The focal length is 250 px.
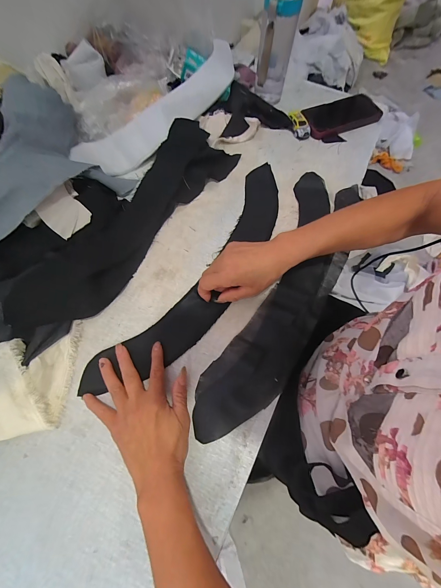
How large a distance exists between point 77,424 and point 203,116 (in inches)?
22.49

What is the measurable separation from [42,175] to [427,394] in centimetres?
50.7

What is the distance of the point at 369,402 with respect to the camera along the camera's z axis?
24.6 centimetres

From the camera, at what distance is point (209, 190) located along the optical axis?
0.460 meters

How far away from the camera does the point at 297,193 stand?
0.445 m

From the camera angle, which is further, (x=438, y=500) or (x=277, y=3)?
(x=277, y=3)

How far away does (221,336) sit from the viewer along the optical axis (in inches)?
14.18

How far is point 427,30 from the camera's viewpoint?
1.431 m

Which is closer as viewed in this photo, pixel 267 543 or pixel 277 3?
pixel 277 3

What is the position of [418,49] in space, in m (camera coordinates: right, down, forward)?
(1.089, -1.344, 1.390)

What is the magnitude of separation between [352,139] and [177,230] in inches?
16.19

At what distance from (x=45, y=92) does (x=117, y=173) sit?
0.484ft

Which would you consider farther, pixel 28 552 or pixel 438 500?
pixel 28 552

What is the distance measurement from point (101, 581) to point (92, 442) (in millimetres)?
129

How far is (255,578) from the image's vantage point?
591 mm

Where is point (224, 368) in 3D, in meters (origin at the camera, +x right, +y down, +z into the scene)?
(0.006, 0.099, 0.336)

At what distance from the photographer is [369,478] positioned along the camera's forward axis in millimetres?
211

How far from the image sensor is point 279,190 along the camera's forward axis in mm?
462

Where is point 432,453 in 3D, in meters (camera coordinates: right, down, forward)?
(0.136, 0.102, 0.162)

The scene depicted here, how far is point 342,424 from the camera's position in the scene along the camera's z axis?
0.925 feet

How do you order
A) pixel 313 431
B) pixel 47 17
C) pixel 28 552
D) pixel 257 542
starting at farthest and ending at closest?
pixel 257 542, pixel 47 17, pixel 313 431, pixel 28 552

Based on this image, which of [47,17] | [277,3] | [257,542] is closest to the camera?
[277,3]

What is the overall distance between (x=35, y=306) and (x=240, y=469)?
0.338m
